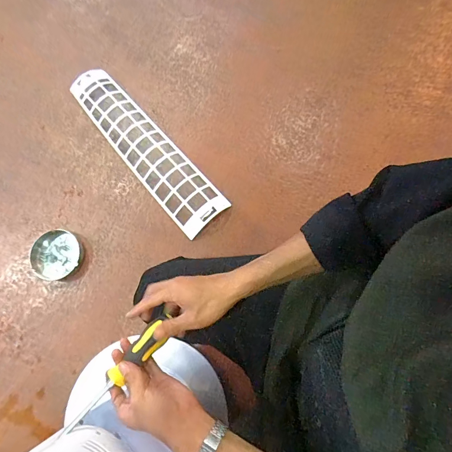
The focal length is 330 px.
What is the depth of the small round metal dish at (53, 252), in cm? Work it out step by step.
Edges: (29, 255), (83, 255)
True span parallel to the image plane: about 13.4 cm
Span in pixels = 83 - 29 = 54 px
Distance = focal length * true span / span in pixels = 330 * 13.4 / 54 = 81.9 cm
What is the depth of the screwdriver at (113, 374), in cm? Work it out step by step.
Edges: (172, 316), (64, 428)
True span parallel to the image plane: about 20.5 cm
Span in pixels = sqrt((172 - 64)^2 + (428 - 316)^2) = 156 px
Distance = focal length * true span / span in pixels = 330 * 20.5 / 156 = 43.4 cm
